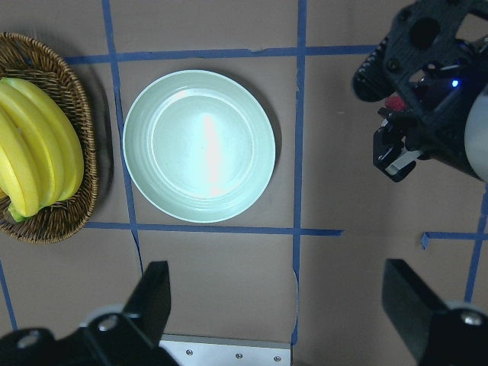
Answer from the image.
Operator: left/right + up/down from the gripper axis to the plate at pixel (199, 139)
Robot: Left 0.085 m, then up 0.029 m
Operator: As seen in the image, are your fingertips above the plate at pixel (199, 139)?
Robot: No
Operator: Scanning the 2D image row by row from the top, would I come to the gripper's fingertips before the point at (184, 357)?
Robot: Yes
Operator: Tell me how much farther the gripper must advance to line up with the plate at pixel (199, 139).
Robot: About 0.320 m
